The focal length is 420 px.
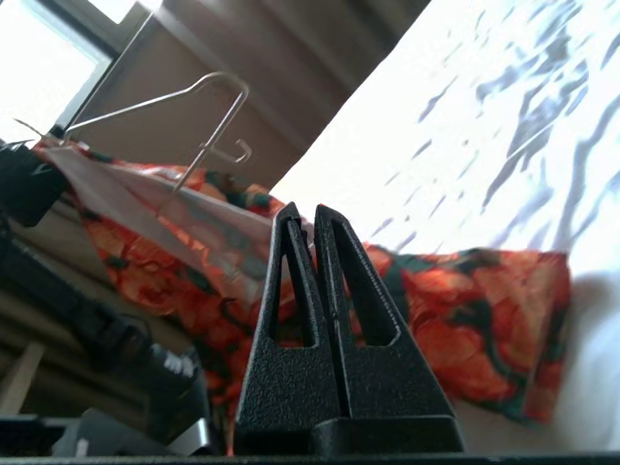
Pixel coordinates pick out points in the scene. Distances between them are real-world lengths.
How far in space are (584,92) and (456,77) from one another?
26.6 centimetres

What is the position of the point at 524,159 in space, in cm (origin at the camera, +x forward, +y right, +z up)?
(49.6, 24.6, 8.4)

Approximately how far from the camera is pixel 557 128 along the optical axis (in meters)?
0.490

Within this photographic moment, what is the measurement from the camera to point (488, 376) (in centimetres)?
34.3

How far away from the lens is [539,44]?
61.0 cm

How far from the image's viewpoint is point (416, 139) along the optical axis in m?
0.704

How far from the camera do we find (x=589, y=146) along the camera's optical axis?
0.444 meters

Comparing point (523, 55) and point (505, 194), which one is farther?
point (523, 55)

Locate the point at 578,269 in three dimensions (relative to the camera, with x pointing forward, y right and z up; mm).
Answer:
(374, 231, -32)

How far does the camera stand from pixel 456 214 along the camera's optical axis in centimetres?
52.6

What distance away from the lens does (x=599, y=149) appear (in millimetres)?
433

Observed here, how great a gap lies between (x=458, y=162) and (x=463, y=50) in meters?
0.297

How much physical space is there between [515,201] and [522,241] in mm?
57

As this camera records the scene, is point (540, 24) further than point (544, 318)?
Yes

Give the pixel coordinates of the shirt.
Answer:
(479, 310)

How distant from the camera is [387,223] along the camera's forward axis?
0.615 metres

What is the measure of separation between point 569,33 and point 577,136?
207mm

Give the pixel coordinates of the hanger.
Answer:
(231,113)
